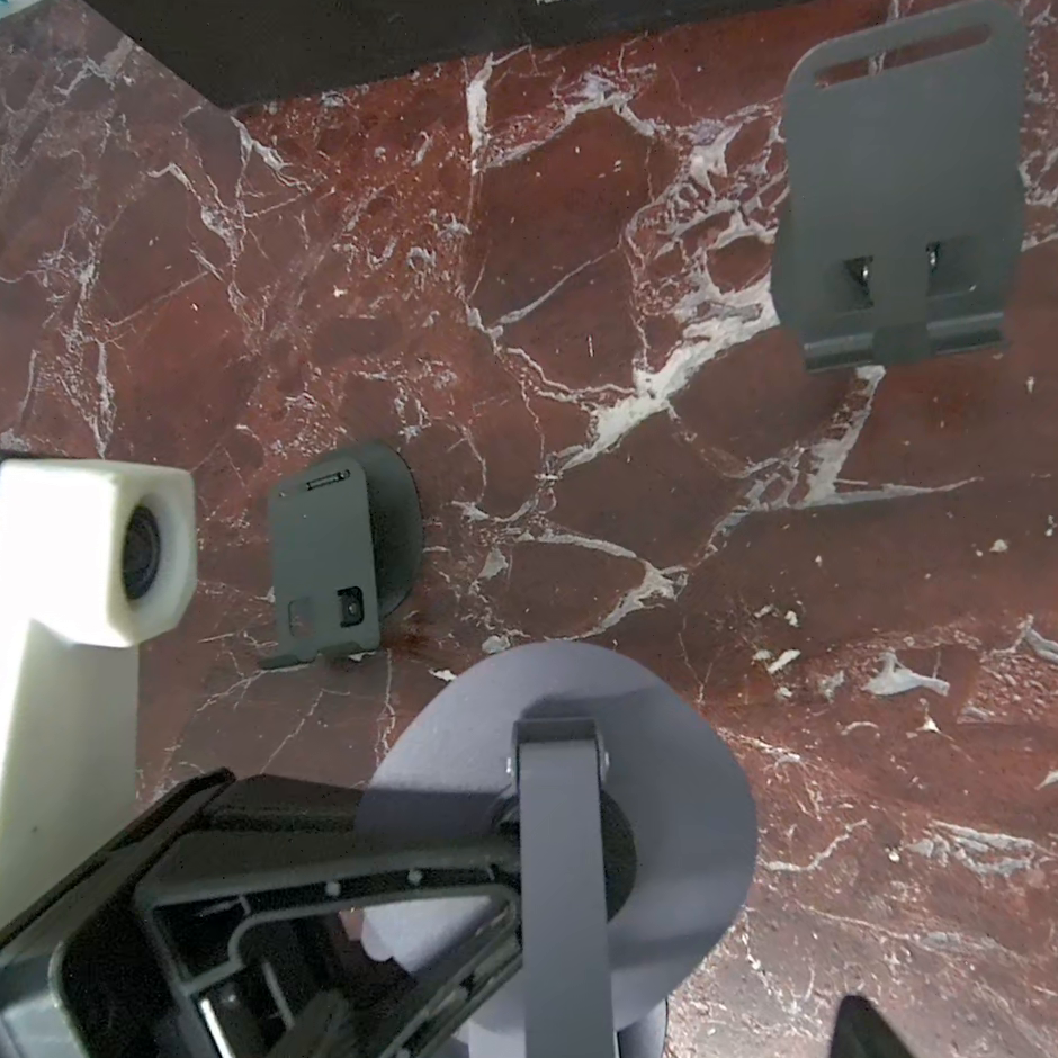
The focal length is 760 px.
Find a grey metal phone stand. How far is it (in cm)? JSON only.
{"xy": [899, 240], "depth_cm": 22.3}
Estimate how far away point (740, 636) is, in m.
0.280
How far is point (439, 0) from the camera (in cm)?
32.0
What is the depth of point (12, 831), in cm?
14.0
